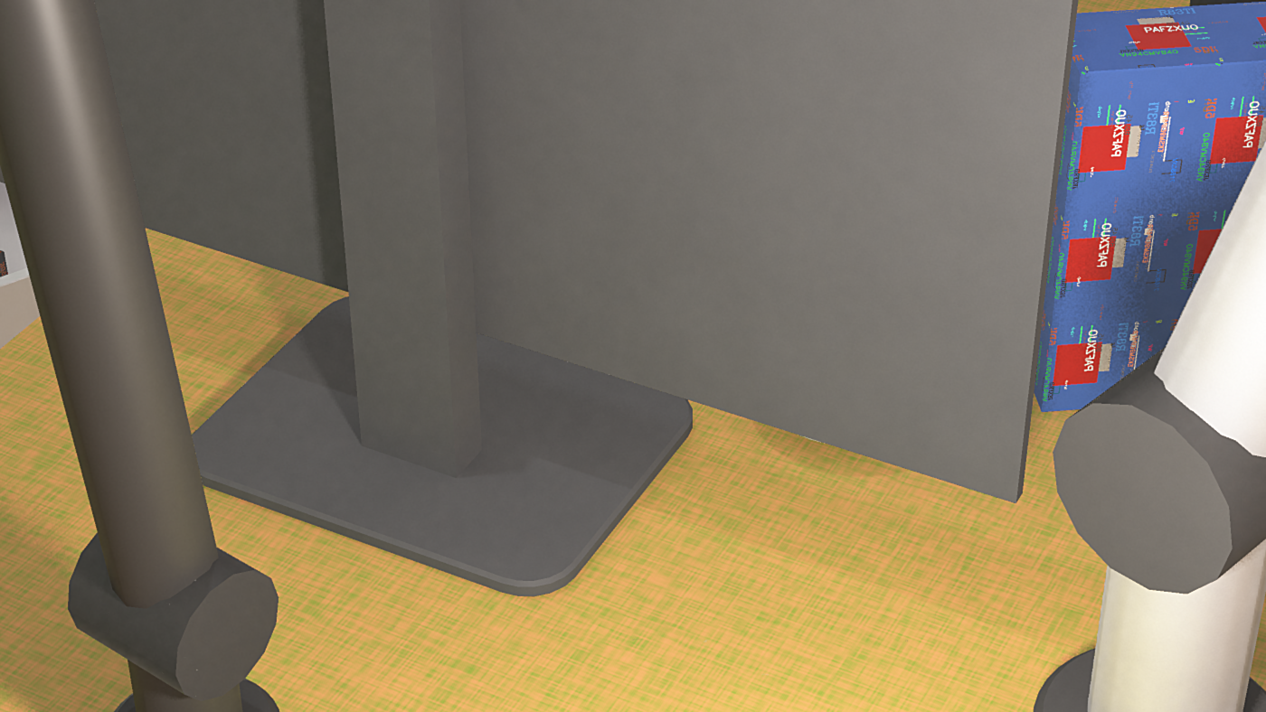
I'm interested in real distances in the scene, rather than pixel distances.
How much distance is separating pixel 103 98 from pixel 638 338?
1.228 feet

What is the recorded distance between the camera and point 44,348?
1.393 meters

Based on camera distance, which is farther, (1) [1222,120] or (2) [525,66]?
(1) [1222,120]

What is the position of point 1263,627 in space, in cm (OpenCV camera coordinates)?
(29.3, 12.6, 121.7)

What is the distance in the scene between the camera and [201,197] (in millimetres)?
1306

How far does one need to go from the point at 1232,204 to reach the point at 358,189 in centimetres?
42.5

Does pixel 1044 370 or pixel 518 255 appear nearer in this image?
pixel 518 255

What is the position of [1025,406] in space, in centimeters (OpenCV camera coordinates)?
(16.9, 2.2, 113.0)

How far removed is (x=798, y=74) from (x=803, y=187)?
0.055 m

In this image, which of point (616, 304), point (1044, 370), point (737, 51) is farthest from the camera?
point (1044, 370)

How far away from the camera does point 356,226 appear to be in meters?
1.226

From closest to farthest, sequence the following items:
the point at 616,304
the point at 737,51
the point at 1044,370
the point at 737,51 → the point at 616,304 → the point at 1044,370

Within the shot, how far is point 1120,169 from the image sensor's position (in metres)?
1.259

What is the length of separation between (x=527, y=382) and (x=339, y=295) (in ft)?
0.459

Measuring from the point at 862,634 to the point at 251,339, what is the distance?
0.386 metres

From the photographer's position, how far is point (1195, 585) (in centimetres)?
100.1

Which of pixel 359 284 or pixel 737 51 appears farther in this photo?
pixel 359 284

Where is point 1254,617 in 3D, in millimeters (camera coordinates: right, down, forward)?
(251, 106, 1057)

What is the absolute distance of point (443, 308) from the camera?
4.031 feet

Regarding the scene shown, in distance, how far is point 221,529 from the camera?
1275mm

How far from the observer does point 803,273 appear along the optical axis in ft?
3.767

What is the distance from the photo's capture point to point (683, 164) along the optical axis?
114.7cm

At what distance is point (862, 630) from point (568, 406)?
0.209m
